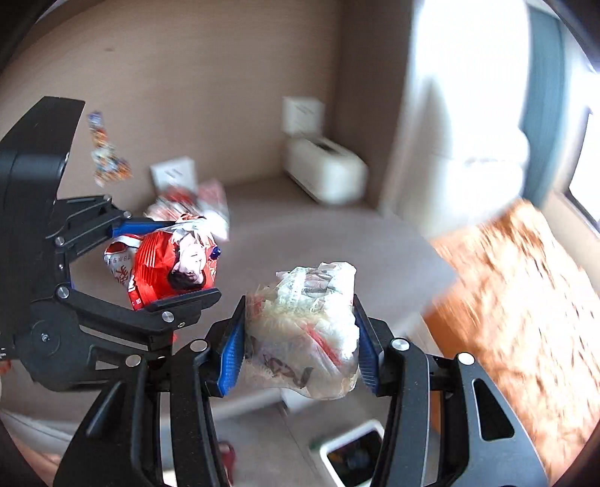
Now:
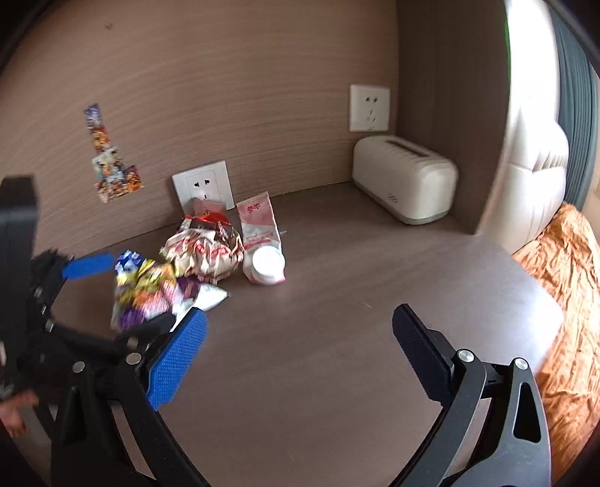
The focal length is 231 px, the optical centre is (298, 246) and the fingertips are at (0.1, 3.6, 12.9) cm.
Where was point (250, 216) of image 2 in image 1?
[208, 198]
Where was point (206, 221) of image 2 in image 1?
[175, 200]
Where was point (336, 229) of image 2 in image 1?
[266, 207]
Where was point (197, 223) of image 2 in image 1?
[169, 200]
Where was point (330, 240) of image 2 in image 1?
[261, 214]
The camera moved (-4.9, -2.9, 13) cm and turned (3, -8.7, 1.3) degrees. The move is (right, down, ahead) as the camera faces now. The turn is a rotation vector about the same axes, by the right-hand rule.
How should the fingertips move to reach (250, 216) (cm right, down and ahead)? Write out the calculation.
Same point in image 1: (208, 198)
Lens distortion: small
With the camera's turn undone = (208, 198) rotated by (-3, 8.7, -1.3) degrees = (246, 214)
Shift in x = 246 - 250 = -4 px, too small to triangulate
Estimated depth ≈ 30.8 cm
Right of the camera = (x - centre x) × depth / focal length = (250 - 298) × 30.8 / 231 = -6.4 cm
Down from the camera = (y - centre y) × depth / focal length = (216 - 246) × 30.8 / 231 = -4.0 cm
Offset = (right, down, depth) - fingertips = (-6.4, -4.0, 30.8) - (0.1, 3.6, 12.9) = (-6.5, -7.6, 17.9) cm
Between the fingers? no
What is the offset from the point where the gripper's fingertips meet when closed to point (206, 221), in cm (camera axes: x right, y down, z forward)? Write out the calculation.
Same point in image 1: (175, 200)
Lens distortion: too large to triangulate
Estimated depth ≈ 27.4 cm
Right of the camera ≈ -11.6 cm
Down from the camera ≈ -3.1 cm
Offset = (right, down, depth) - fingertips = (-11.6, -3.1, 27.4) - (0.1, 3.6, 12.9) = (-11.7, -6.7, 14.5) cm
Between the fingers? no
